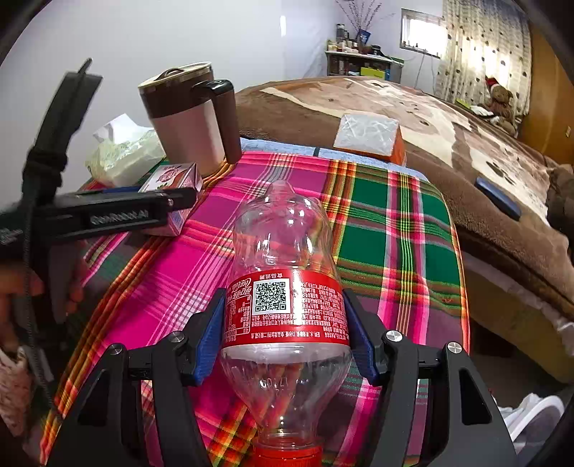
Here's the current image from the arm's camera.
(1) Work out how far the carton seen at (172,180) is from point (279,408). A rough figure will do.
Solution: 20 cm.
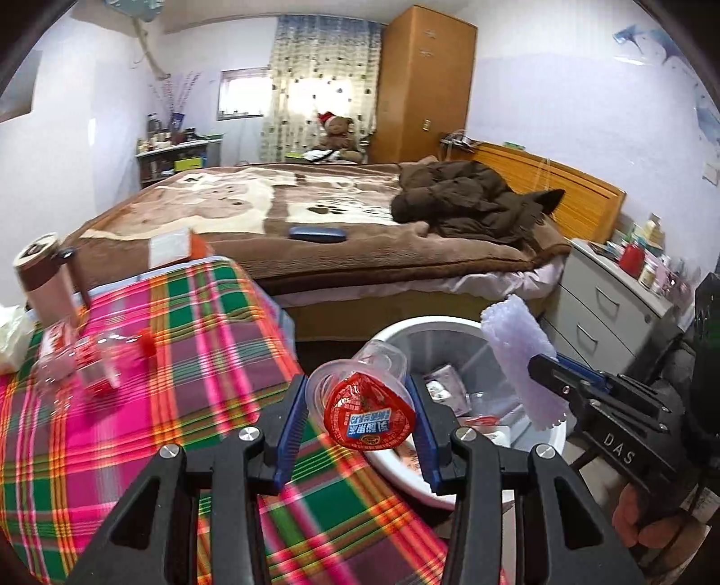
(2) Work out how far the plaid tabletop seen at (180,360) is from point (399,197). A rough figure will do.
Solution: 81 cm.
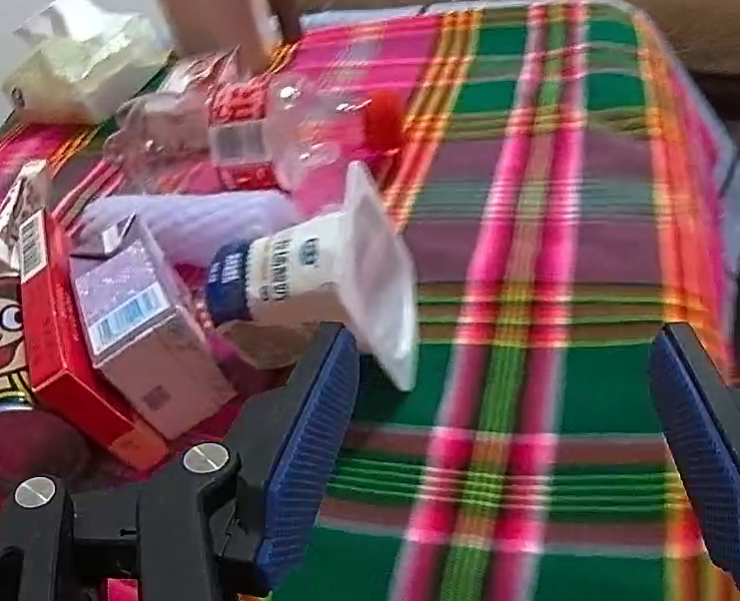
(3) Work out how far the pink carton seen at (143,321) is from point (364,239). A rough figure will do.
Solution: 8 cm.
